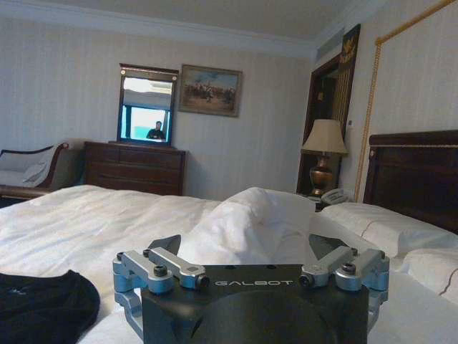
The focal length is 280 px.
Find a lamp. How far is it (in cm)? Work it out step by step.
Position in the image: (325, 141)
Opposite edges: (318, 120), (330, 180)
Apparent size = √((330 - 318)² + (180 - 120)²) = 61 px
Real size ≈ 55.2 cm
Distance from the camera = focal length · real size / apparent size = 280 · 55.2 / 61 = 253.4 cm
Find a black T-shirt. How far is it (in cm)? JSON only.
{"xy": [153, 134], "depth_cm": 359.3}
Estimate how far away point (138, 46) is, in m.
3.48
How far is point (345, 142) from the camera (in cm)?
263.6
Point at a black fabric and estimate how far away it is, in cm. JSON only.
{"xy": [51, 309], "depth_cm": 48.6}
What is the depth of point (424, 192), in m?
1.58
